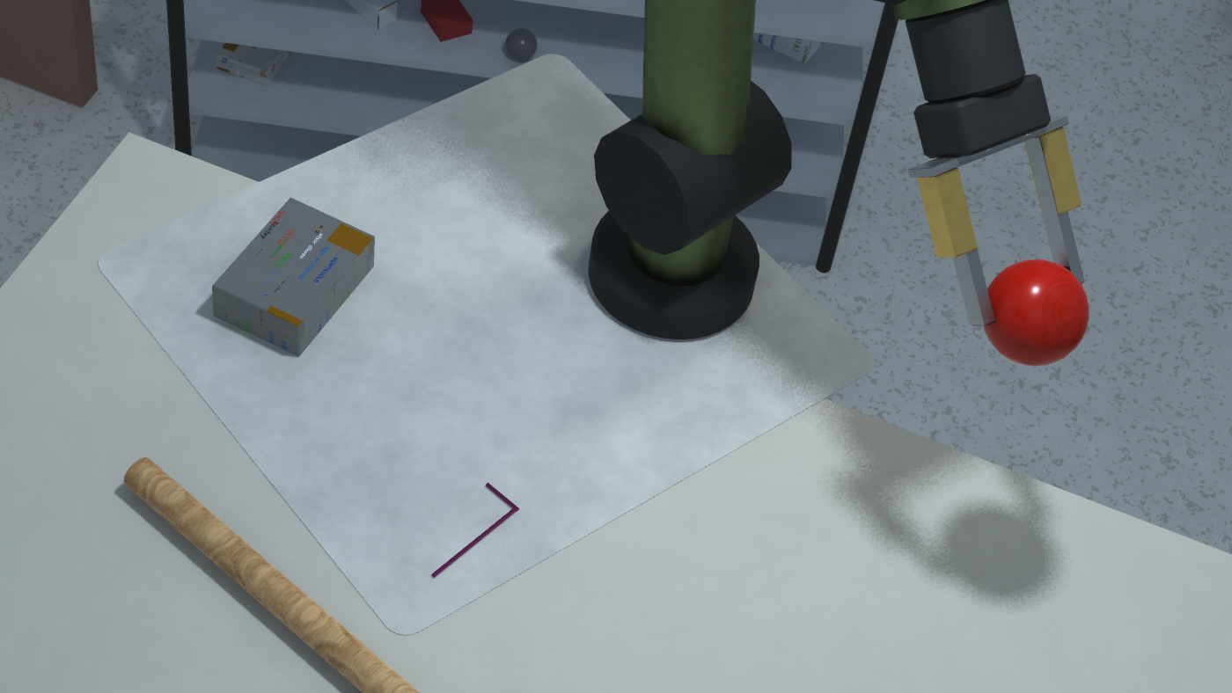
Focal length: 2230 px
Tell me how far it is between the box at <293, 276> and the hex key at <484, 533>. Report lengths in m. 0.26 meters.
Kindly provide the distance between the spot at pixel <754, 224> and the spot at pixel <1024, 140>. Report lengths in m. 1.54 meters.
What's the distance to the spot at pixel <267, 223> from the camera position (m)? 1.72 meters.
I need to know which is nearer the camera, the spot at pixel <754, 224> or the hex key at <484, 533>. The hex key at <484, 533>.
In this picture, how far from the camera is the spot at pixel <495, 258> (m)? 1.77 meters.
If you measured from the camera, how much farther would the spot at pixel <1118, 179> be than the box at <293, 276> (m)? 1.45 meters.
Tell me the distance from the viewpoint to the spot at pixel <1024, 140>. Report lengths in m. 1.45 meters.
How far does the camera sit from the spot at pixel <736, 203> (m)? 1.65 meters.
